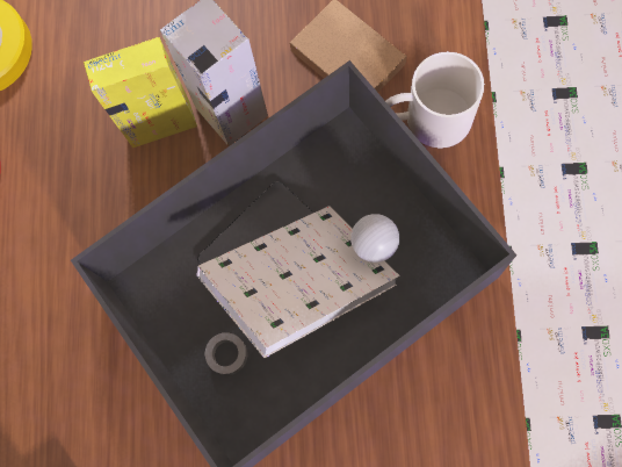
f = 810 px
1. what is distance between the mug at 445,95 and the box at 345,43
1. 0.149 m 2. 0.079 m
1
2. what is distance between the ball at 375,238 and the spot at 368,182
1. 0.137 m 2. 0.224 m 3. 0.364 m 4. 0.084 m
1
3. what is distance between the spot at 361,325 and the spot at 239,15
1. 0.211 m 2. 0.462 m 3. 0.096 m 4. 1.012 m
2
4. what is distance between the spot at 483,300 and the spot at 38,457
1. 0.575 m 2. 0.361 m
1
5. what is distance between the spot at 489,136 and the spot at 469,418
1. 0.083 m 2. 0.173 m 3. 0.360 m 4. 0.749 m
3
6. Estimate the camera's range to the ball at 375,238.
1. 0.615 m 2. 0.925 m
2
